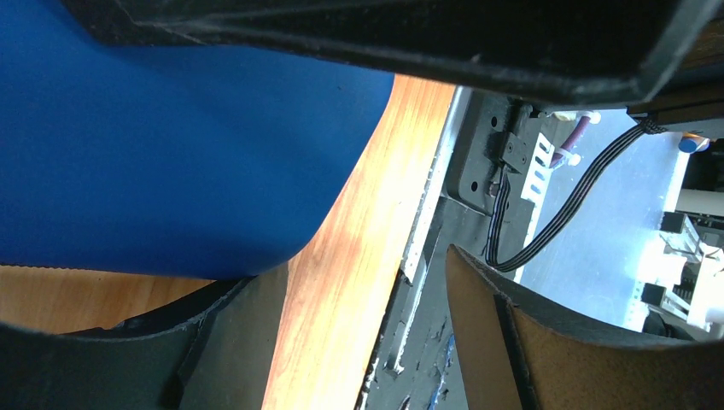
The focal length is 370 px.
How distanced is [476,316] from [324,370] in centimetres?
10.2

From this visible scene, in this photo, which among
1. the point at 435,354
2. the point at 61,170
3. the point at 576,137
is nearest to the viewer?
the point at 61,170

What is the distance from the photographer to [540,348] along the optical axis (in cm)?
6.8

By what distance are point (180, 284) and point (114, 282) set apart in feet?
0.07

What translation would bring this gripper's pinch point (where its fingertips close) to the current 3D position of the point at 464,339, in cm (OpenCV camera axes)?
(3.2, 2.4, -3.2)

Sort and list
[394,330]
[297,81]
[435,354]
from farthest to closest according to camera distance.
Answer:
[435,354]
[394,330]
[297,81]

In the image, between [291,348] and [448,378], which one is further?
[448,378]

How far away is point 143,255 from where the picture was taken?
87 millimetres

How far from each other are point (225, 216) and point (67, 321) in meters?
0.07

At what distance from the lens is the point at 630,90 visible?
36 mm

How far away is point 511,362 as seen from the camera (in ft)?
0.26

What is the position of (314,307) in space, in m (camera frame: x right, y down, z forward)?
(-0.025, 0.045, 0.169)

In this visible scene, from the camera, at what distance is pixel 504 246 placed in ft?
0.85

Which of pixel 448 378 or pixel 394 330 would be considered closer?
pixel 394 330

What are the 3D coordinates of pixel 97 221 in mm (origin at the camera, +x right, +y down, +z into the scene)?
(-55, 3, 74)

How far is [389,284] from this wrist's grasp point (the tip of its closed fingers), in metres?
0.06

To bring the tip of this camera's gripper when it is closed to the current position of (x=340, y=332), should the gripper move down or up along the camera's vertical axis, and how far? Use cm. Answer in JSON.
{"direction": "down", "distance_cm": 4.3}

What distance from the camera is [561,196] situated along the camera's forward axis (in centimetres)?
30.8

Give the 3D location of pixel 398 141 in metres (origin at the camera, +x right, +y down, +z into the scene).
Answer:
(0.015, -0.034, 0.185)

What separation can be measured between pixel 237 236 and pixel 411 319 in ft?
0.46

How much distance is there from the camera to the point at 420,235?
20.7 cm

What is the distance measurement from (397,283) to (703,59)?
0.521 ft

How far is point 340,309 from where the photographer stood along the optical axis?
17.8cm

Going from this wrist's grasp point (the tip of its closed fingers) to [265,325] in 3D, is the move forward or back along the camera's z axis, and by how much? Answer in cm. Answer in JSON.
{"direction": "back", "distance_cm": 3.2}

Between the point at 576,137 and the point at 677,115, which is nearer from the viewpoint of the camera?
the point at 677,115

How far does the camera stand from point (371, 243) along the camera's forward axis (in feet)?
0.61
